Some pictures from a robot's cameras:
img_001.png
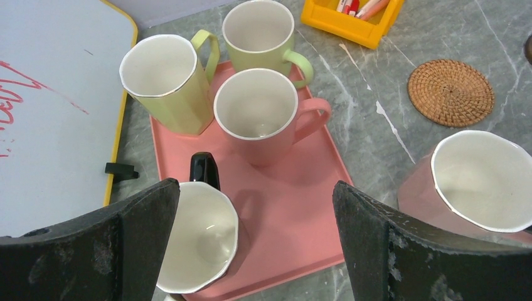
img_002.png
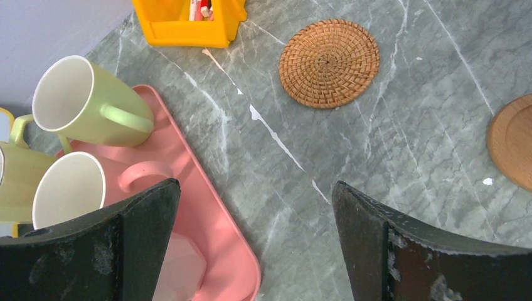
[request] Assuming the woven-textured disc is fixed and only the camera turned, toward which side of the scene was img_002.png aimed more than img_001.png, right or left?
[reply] right
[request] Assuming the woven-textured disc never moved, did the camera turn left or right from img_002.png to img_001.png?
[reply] left
